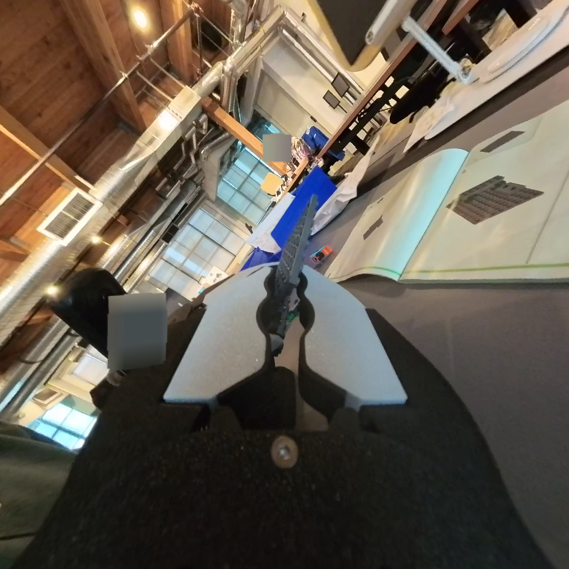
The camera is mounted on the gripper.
### Pixel (10,137) is how far from the camera?
From the viewpoint of this photo, pixel (10,137) is 238.8 centimetres away.

### Find the depth of pixel (225,363).
Looking through the camera, pixel (225,363) is about 7.3 centimetres away.

### Give me the range from the camera to pixel (258,74).
Pixel (258,74) is at a depth of 451.5 centimetres.

